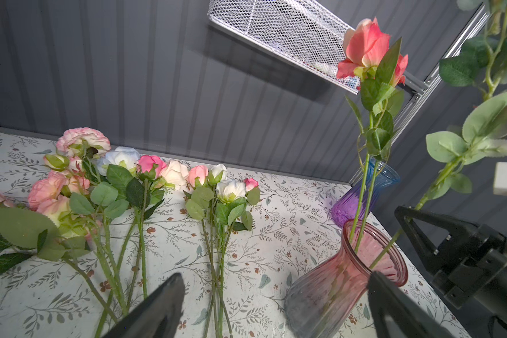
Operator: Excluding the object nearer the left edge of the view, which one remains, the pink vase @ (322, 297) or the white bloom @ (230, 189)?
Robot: the pink vase
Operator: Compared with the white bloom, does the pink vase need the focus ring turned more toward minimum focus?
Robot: yes
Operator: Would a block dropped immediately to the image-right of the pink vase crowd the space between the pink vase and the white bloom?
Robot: no
